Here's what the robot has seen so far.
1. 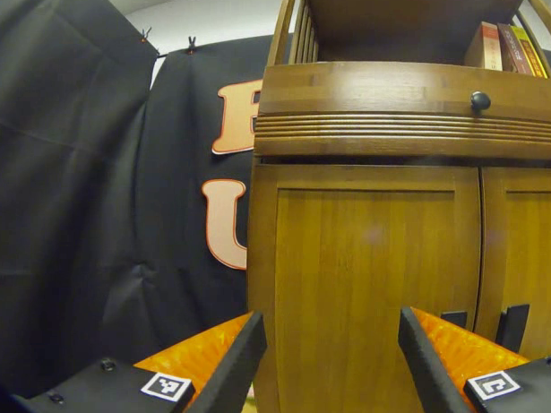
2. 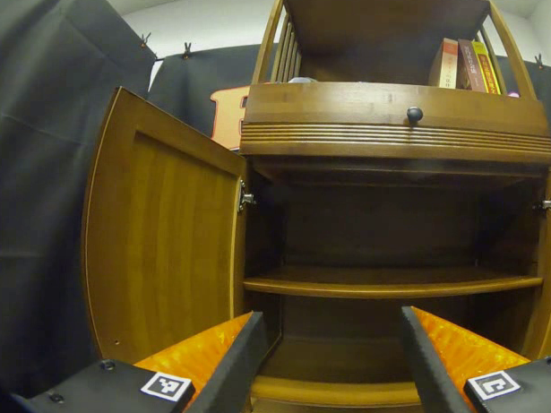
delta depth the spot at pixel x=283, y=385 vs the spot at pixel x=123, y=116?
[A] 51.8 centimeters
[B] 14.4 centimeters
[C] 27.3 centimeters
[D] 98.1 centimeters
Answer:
C
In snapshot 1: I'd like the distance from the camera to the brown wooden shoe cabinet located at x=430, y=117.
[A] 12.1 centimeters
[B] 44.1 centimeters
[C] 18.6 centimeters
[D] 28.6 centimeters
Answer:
D
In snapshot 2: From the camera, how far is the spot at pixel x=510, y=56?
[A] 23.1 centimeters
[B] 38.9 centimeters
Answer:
B
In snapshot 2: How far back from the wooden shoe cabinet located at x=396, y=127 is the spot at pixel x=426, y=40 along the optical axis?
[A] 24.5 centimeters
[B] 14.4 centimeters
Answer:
A
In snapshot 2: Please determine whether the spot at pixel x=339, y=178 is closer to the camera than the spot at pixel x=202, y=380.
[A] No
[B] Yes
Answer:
A
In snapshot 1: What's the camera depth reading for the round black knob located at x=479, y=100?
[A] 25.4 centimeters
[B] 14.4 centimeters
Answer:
A
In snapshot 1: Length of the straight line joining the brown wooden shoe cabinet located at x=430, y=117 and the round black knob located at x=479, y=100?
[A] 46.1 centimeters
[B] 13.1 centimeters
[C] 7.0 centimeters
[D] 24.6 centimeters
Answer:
C
